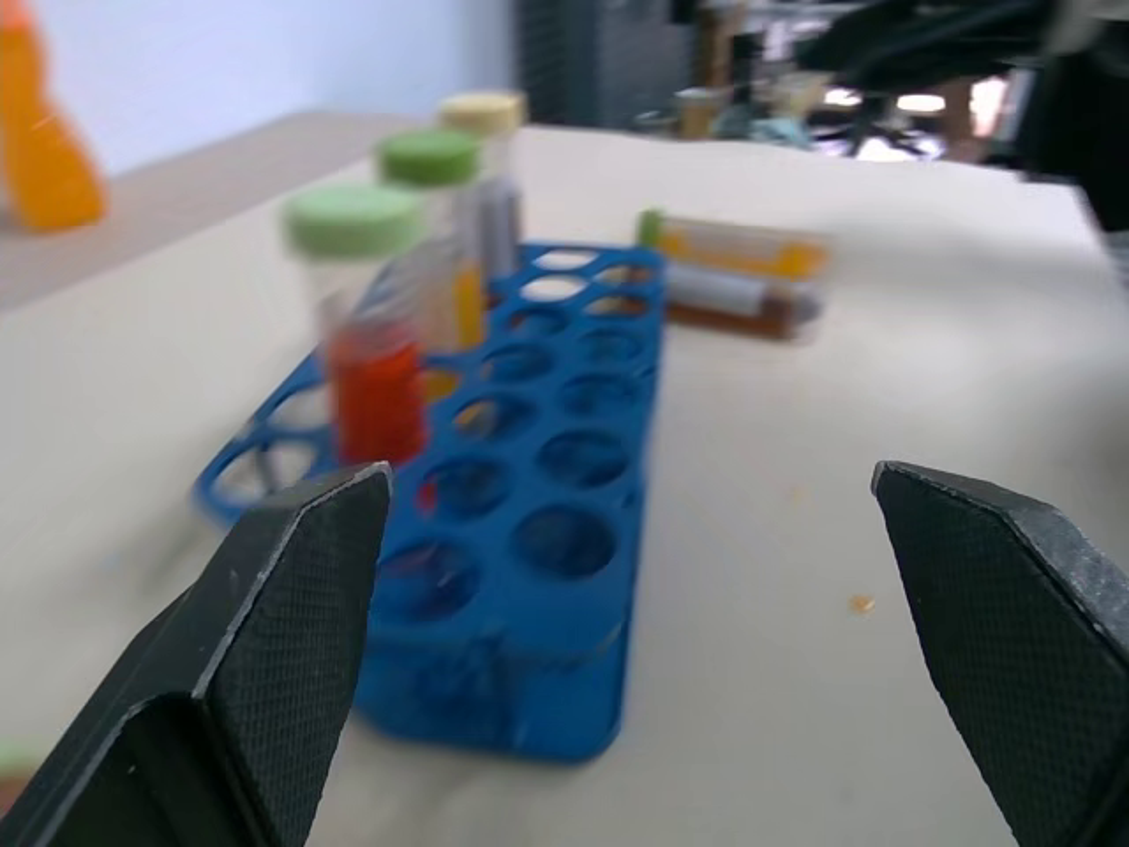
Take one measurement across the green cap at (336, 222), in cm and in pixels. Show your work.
Real size ≈ 3.5 cm
Opposite edges: (284, 222), (424, 222)
Size in pixels = 424 - 284 = 140 px
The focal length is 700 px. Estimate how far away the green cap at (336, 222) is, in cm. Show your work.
Distance from the camera = focal length * real size / size in pixels = 700 * 3.5 / 140 = 17.5 cm
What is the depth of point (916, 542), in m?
0.089
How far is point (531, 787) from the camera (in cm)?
17.2
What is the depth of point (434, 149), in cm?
22.5
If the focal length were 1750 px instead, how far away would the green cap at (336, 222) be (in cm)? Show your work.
Distance from the camera = focal length * real size / size in pixels = 1750 * 3.5 / 140 = 43.8 cm
